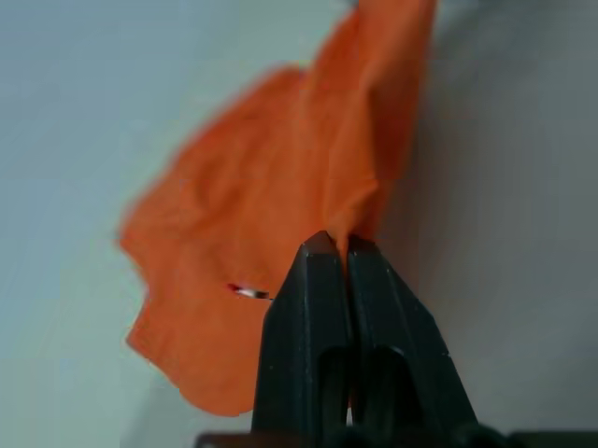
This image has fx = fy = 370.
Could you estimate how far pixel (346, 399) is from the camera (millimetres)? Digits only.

65

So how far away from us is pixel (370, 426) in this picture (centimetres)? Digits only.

6.4

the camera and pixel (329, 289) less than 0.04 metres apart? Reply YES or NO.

NO

